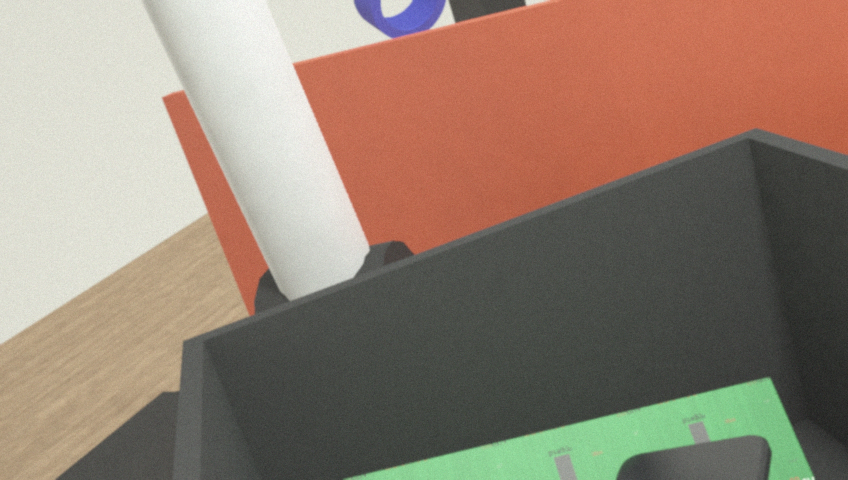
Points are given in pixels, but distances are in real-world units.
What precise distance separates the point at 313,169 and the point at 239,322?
0.17 metres

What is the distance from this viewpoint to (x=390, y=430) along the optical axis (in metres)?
0.66

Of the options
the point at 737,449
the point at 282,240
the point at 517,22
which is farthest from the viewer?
the point at 517,22

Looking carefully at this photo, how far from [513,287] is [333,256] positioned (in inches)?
7.38

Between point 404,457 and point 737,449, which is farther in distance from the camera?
point 404,457

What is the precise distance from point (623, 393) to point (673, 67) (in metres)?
0.35

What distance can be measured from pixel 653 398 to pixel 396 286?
202 millimetres

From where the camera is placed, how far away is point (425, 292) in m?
0.64

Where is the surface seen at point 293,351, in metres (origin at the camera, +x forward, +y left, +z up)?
(0.631, 0.082, -0.070)

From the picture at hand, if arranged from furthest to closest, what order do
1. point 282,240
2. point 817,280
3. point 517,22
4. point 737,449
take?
point 517,22, point 282,240, point 817,280, point 737,449

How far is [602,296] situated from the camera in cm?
66.5

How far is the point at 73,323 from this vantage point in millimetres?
4852

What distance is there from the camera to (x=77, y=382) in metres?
4.07

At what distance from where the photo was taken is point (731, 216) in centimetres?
66.9

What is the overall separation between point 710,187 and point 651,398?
0.495 feet

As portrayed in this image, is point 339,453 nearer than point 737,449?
No

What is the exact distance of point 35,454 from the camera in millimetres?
3517

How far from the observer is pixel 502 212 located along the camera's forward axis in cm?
105.4

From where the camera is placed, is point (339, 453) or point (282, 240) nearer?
point (339, 453)

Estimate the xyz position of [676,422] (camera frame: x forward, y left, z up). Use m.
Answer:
(0.513, -0.129, -0.093)

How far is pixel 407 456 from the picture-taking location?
666 millimetres

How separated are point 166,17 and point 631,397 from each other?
0.42m

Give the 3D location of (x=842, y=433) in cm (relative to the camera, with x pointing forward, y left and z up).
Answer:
(67.8, -28.3, -13.1)
